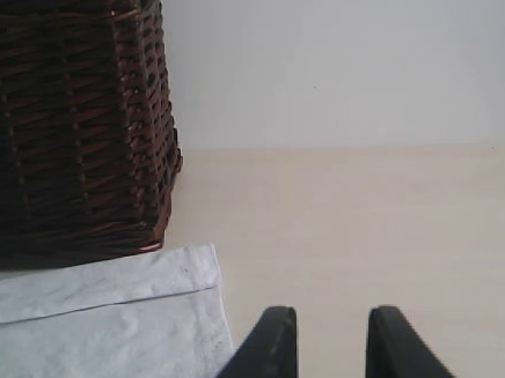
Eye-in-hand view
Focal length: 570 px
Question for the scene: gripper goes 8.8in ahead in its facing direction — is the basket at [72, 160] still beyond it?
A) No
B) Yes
B
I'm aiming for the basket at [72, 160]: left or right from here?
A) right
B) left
B
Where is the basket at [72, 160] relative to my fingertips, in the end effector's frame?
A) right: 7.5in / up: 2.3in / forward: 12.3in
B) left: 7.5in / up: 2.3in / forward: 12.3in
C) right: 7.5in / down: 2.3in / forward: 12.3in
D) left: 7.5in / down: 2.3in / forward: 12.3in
D
